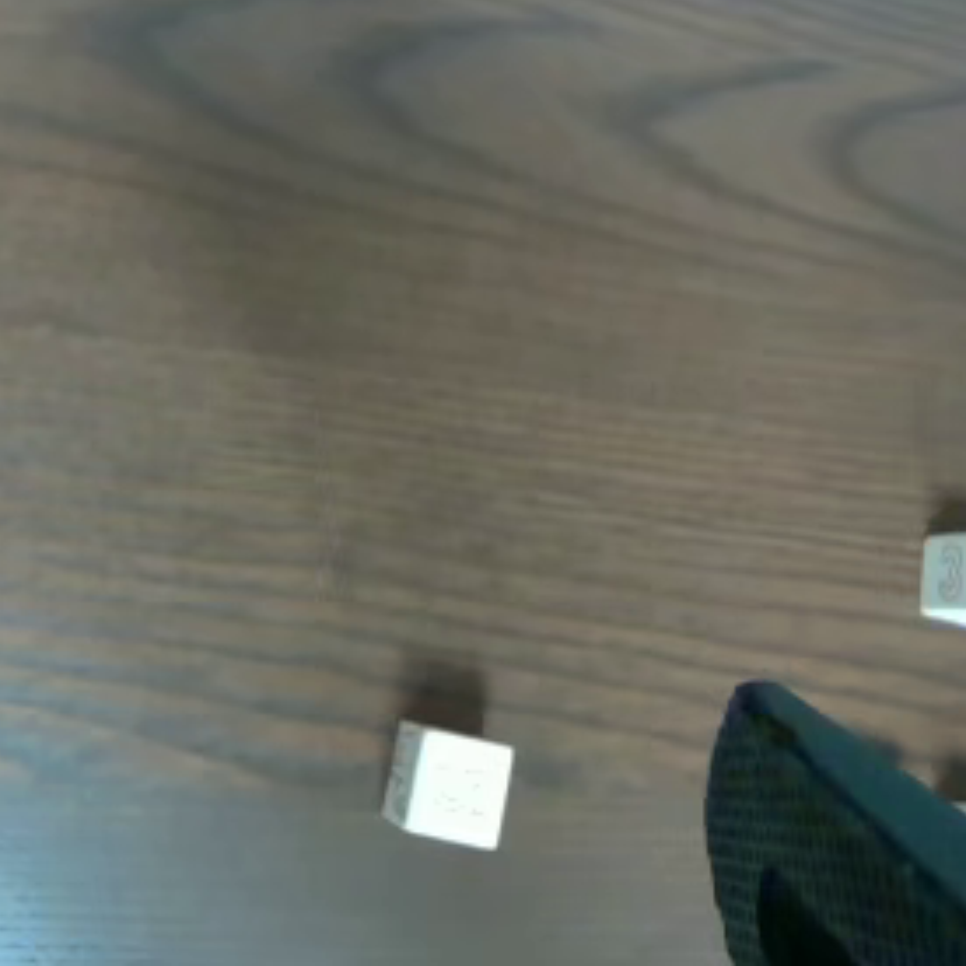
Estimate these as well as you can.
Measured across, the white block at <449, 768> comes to 3.5 centimeters.
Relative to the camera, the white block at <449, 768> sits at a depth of 34.8 centimeters.
